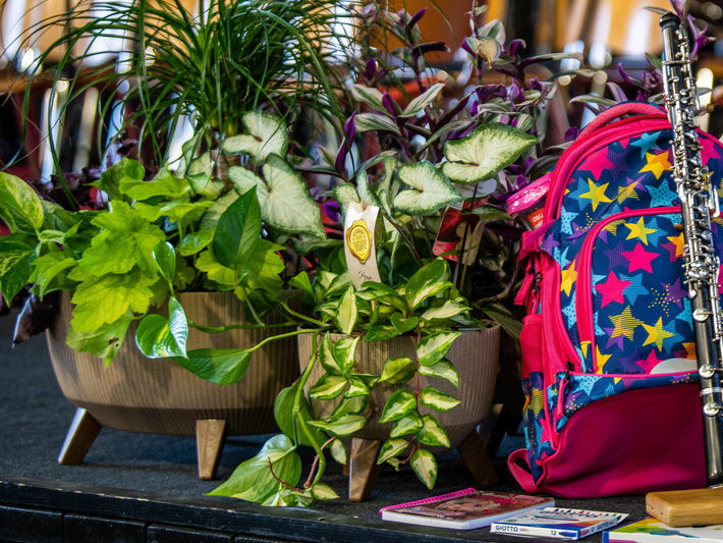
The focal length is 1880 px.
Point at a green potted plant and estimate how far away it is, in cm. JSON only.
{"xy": [405, 269], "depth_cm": 225.7}
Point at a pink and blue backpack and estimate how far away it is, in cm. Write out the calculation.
Location: (646, 324)
Endpoints: (619, 104), (674, 485)
Apparent size = sqrt((674 - 619)^2 + (485 - 104)^2) = 385 px
Physical size: about 44.3 cm
Distance = focal length * physical size / apparent size = 1880 * 44.3 / 385 = 216.3 cm
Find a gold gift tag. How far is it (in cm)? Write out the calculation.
Location: (360, 242)
Endpoints: (358, 203), (359, 288)
Apparent size = sqrt((359 - 358)^2 + (288 - 203)^2) = 85 px
Physical size: about 10.0 cm
Distance = focal length * physical size / apparent size = 1880 * 10.0 / 85 = 221.2 cm
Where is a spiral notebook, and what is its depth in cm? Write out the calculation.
Location: (463, 508)
Endpoints: (381, 514), (555, 501)
Apparent size = sqrt((555 - 381)^2 + (514 - 501)^2) = 174 px
Physical size: about 19.3 cm
Distance = focal length * physical size / apparent size = 1880 * 19.3 / 174 = 208.5 cm
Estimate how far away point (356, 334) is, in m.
2.14
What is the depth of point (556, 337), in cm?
214.2
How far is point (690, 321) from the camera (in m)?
2.14
